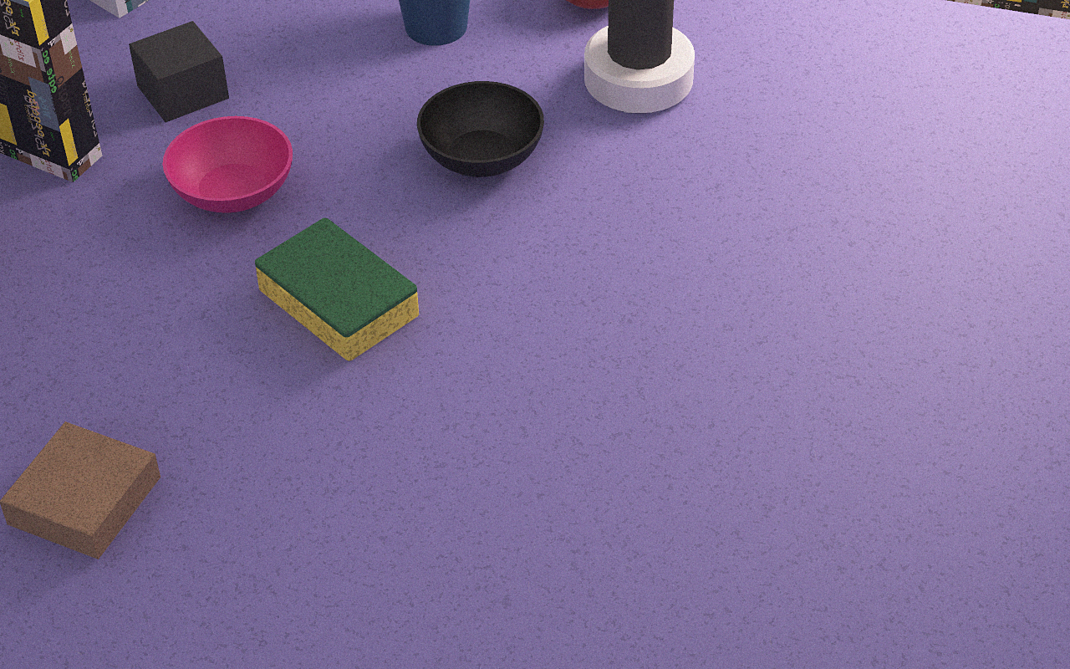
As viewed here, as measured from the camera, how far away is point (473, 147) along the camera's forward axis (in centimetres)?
160.6

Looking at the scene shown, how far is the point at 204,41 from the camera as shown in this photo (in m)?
1.641

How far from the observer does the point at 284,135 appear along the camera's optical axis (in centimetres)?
157.3

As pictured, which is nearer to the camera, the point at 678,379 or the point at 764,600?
the point at 764,600

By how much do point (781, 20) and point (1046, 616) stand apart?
66.6 cm

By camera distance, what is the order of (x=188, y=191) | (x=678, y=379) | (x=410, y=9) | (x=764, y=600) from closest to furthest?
(x=764, y=600) < (x=678, y=379) < (x=188, y=191) < (x=410, y=9)

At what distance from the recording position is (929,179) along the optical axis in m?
1.578

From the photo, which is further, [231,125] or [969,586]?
[231,125]

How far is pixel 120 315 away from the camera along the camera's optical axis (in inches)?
58.24

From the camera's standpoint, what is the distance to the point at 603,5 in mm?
1721

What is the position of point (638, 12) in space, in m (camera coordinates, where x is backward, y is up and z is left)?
(-1.585, 0.265, -0.085)

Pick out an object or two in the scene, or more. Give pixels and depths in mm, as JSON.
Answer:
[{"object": "sponge", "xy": [337, 288], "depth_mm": 1451}]

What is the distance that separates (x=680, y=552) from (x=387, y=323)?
11.63 inches

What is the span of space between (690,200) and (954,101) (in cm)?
26.4

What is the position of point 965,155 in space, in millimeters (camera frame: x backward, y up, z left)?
(-1598, 149, -358)

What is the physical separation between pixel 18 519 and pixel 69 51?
404 millimetres

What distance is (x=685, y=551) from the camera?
1314 mm

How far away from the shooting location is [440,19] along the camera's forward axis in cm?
168.6
